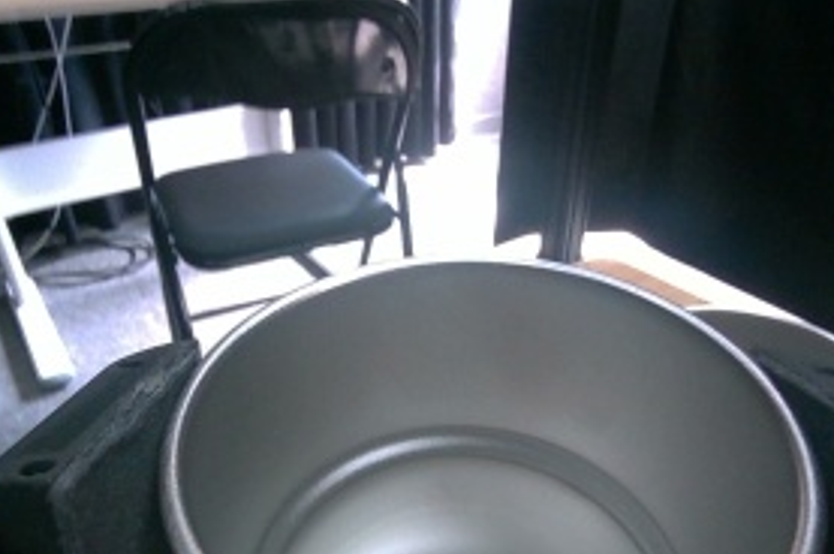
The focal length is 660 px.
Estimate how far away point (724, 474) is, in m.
0.093
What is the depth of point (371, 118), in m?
2.264
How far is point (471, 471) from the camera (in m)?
0.129
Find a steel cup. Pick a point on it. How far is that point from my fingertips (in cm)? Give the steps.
Where the fingertips would meet: at (462, 402), depth ≈ 11.4 cm
Steel cup: at (492, 495), depth ≈ 12.9 cm
Forward = object depth - fingertip depth = 12.9 - 11.4 = 1.5 cm
Right of the fingertips ≈ 0.7 cm
Down from the fingertips ≈ 1.9 cm
Total distance = sqrt(forward^2 + right^2 + down^2) = sqrt(1.5^2 + 0.7^2 + 1.9^2) = 2.5 cm
